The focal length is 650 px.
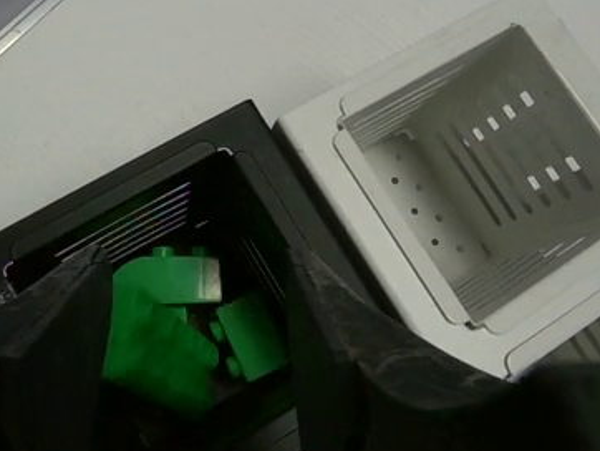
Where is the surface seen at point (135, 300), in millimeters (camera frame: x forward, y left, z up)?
(247, 64, -29)

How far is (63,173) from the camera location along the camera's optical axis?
315 mm

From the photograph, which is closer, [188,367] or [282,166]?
[282,166]

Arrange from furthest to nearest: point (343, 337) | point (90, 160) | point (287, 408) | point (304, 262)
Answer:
point (90, 160) → point (287, 408) → point (304, 262) → point (343, 337)

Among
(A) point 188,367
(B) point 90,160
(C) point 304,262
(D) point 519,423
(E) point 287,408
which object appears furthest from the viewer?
(B) point 90,160

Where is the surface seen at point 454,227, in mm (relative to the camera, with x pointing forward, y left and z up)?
(323, -73, -1)

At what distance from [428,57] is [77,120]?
0.616 ft

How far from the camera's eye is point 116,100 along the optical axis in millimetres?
328

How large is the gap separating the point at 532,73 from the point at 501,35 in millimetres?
18

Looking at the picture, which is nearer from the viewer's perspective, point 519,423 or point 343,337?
point 519,423

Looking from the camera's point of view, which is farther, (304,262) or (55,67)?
(55,67)

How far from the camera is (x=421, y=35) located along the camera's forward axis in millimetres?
369

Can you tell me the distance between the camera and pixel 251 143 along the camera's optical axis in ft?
0.656

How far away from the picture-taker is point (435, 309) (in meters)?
0.201

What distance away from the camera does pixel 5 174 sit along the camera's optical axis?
1.013ft

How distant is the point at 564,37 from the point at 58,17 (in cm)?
24.6

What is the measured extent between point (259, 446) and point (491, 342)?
75 millimetres

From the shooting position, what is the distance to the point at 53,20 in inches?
13.00

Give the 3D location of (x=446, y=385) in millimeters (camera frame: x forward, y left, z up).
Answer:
(75, -16, -18)

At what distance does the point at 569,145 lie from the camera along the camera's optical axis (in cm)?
23.9

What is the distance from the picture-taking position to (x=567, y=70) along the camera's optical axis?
0.745ft

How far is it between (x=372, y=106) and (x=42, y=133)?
18.5 centimetres

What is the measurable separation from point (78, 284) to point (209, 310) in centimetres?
15.2
